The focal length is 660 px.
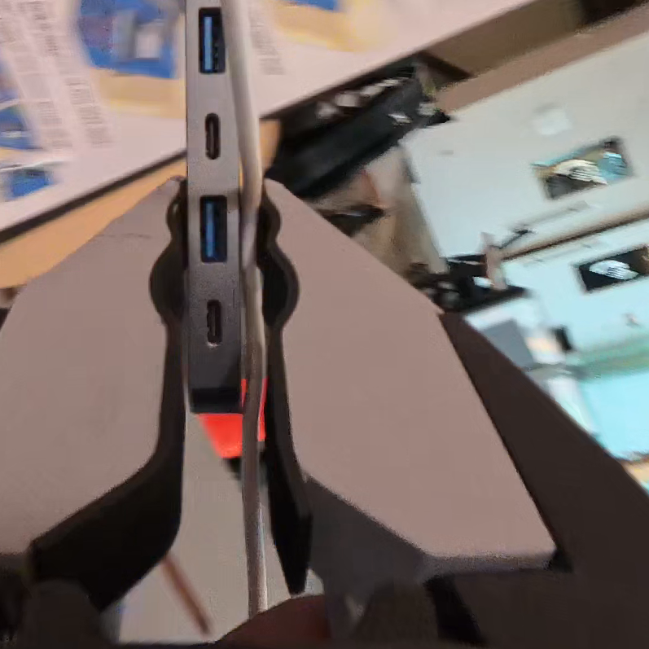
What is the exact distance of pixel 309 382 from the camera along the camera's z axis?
0.09 m

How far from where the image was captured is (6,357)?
0.08m

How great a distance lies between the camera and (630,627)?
67 millimetres

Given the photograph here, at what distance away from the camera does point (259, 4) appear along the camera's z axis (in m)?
0.40

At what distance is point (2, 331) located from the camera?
0.279 ft

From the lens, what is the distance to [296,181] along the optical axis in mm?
2004

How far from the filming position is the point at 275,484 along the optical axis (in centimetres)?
8.0
